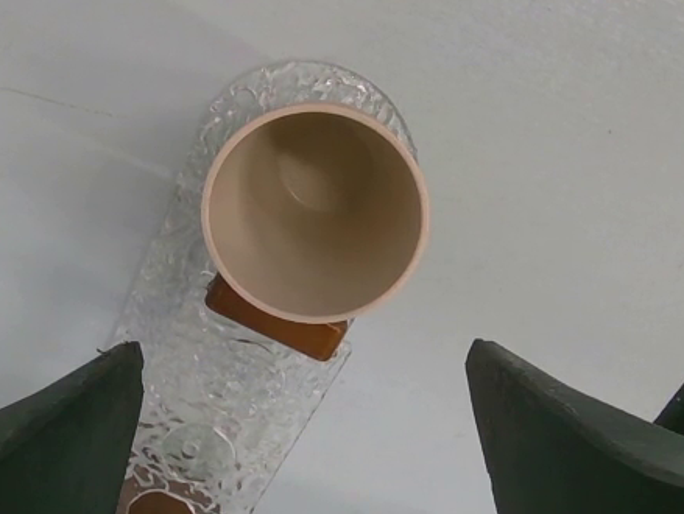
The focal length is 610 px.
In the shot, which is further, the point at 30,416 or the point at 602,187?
the point at 602,187

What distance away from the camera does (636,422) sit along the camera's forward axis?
3.58 inches

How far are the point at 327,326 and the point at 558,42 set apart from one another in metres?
0.174

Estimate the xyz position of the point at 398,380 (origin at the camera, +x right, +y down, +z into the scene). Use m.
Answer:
(0.032, 0.072, 0.353)

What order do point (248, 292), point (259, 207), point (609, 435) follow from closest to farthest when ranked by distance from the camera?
point (609, 435)
point (248, 292)
point (259, 207)

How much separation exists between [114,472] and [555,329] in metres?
0.274

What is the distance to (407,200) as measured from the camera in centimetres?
22.6

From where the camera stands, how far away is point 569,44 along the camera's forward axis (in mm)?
294

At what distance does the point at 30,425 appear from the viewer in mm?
89

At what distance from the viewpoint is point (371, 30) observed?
11.51 inches

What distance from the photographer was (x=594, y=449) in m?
0.083

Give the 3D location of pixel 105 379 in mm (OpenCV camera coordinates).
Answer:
(-47, 24, 117)

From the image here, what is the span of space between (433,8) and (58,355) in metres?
0.281

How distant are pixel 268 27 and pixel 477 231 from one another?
14.7 centimetres

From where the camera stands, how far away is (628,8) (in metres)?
0.288

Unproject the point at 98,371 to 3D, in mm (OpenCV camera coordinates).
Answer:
(-47, 22, 116)

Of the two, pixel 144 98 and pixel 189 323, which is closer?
pixel 144 98

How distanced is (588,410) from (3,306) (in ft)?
1.108

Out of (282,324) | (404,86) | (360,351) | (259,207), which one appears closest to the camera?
(282,324)

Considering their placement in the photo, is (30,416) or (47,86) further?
(47,86)

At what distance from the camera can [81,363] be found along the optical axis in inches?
13.87

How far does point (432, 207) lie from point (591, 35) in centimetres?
10.9

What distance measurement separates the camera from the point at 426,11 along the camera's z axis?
0.290 meters
